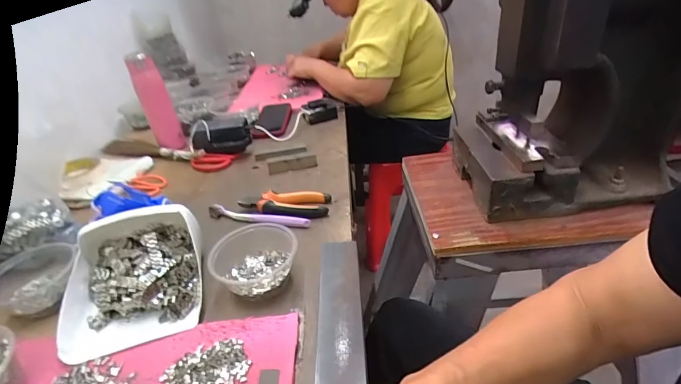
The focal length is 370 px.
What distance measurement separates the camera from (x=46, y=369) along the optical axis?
39.0 cm

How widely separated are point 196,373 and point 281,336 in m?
0.087

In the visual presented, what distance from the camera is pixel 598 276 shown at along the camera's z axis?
33.1cm

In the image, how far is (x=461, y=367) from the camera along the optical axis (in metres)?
0.301

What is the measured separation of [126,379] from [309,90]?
891mm

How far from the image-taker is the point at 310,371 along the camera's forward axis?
36.6 cm

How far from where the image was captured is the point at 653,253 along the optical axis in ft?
0.897

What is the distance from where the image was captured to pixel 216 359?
36.9cm

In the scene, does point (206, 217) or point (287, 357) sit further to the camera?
point (206, 217)

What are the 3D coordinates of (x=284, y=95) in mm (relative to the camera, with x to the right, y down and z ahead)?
(-161, -276, 1055)

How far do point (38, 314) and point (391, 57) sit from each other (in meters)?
0.913

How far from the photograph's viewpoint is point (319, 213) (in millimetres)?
574

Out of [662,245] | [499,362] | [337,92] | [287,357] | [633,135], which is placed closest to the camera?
[662,245]

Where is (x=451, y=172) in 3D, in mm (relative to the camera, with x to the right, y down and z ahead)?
(217, -39, 719)

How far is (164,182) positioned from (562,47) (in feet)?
2.287

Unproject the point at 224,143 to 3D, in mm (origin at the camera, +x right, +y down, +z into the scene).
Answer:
(-260, -109, 820)

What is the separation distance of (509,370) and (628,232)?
364mm

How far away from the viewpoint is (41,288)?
0.472 metres

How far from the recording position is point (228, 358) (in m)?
0.370

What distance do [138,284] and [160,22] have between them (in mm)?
1056

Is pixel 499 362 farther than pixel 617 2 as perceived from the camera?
No

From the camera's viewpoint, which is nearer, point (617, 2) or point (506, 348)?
point (506, 348)

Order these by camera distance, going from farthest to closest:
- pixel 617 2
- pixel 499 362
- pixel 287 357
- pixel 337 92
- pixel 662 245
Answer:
pixel 337 92 → pixel 617 2 → pixel 287 357 → pixel 499 362 → pixel 662 245
